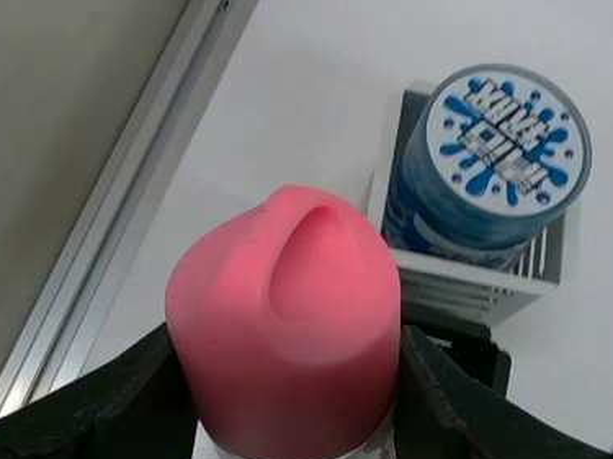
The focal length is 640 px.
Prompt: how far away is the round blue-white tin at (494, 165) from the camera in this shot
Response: around 22.5 centimeters

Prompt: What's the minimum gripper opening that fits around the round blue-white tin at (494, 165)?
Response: around 5.9 centimeters

